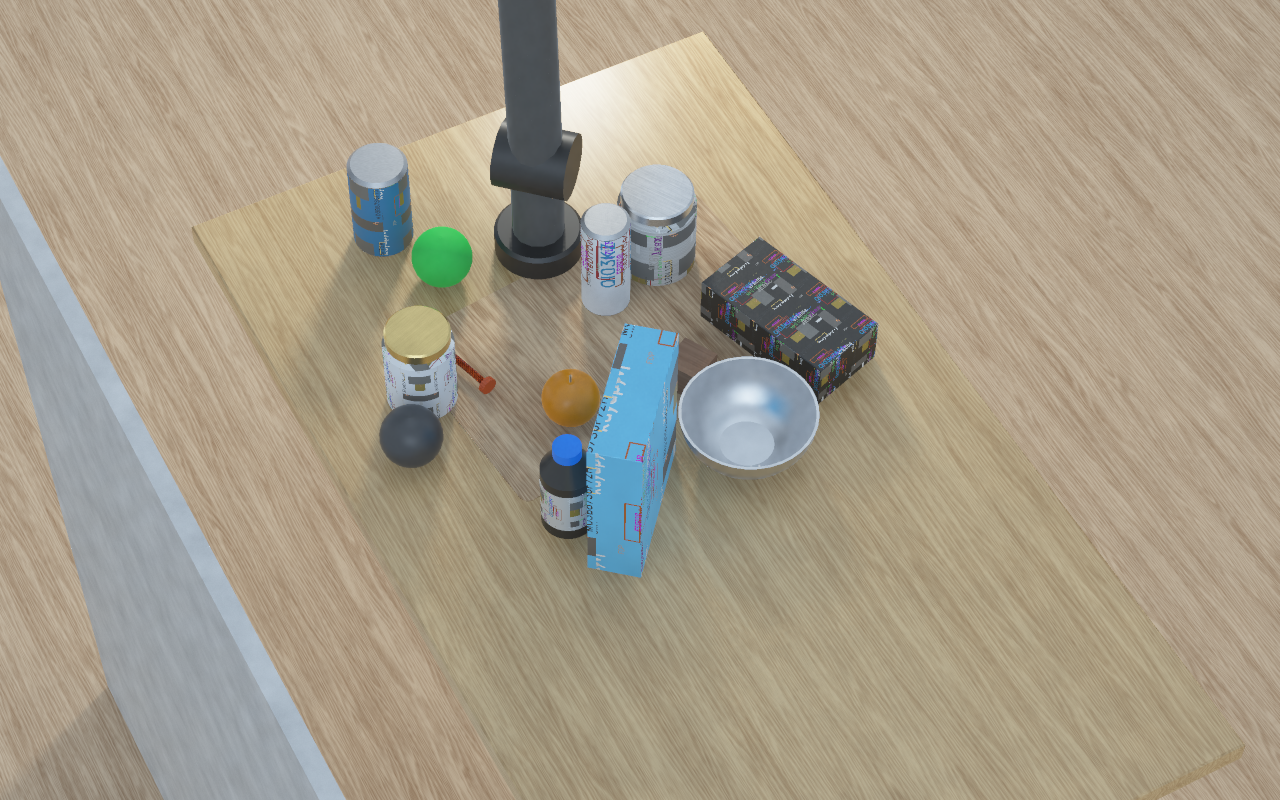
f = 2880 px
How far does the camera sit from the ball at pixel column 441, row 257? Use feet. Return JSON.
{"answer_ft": 10.2}
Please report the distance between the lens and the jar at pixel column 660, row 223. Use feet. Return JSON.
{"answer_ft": 10.1}
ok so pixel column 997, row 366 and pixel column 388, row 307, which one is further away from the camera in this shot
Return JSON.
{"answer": "pixel column 997, row 366"}
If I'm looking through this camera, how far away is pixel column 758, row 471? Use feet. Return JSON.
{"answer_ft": 9.6}
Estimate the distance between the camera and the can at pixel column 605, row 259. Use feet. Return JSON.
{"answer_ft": 10.0}
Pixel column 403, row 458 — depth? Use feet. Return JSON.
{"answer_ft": 9.7}
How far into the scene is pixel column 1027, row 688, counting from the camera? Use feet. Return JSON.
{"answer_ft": 9.3}
